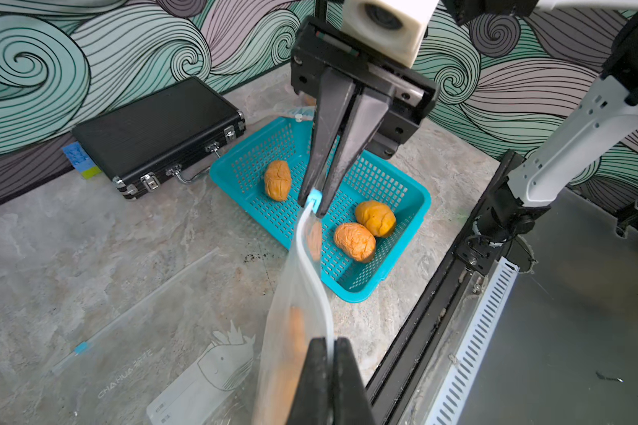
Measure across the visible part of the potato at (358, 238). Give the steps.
Physical span ~ 5.8 cm
Opposite edges: (345, 253), (367, 229)
Span in the image = sqrt((367 - 345)**2 + (253 - 229)**2) = 33 px
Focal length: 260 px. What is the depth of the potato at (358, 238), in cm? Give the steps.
Depth = focal length * physical span / span in the image = 260 * 5.8 / 33 = 45.7 cm
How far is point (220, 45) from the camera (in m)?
0.690
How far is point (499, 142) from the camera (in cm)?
75.2
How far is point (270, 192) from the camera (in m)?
0.547
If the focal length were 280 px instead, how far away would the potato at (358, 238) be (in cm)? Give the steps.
Depth = focal length * physical span / span in the image = 280 * 5.8 / 33 = 49.2 cm
